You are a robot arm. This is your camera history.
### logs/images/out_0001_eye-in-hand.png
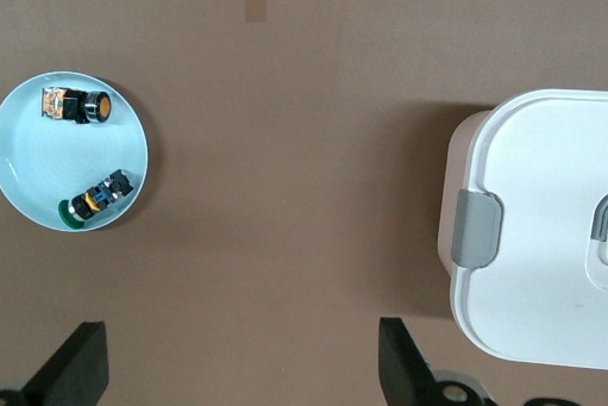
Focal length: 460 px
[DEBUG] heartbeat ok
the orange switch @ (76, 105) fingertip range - 16.3 inches
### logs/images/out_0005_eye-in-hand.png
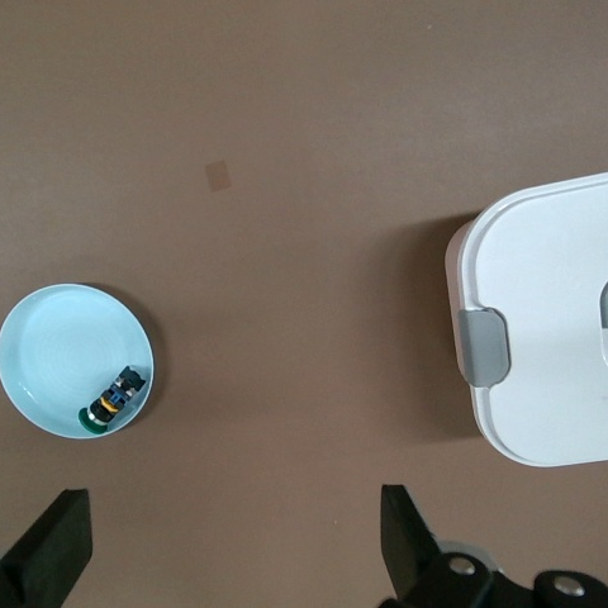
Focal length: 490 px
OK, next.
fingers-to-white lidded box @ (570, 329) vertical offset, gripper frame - Up 1.0 inches
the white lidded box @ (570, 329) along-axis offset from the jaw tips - 9.0 inches
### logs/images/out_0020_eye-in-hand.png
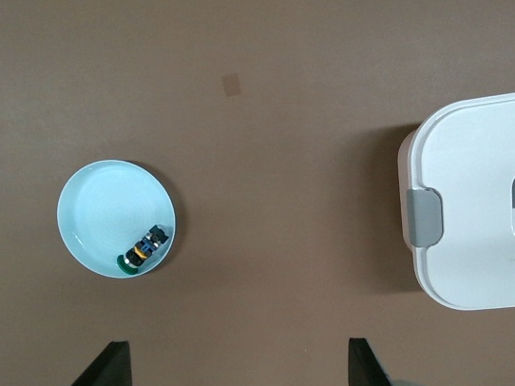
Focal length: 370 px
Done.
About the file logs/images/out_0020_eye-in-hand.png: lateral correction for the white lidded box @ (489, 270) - Right 10.2 inches
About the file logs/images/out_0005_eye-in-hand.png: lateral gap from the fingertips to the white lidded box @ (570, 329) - Right 9.9 inches
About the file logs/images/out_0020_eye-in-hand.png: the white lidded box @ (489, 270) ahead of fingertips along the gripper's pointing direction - 9.4 inches
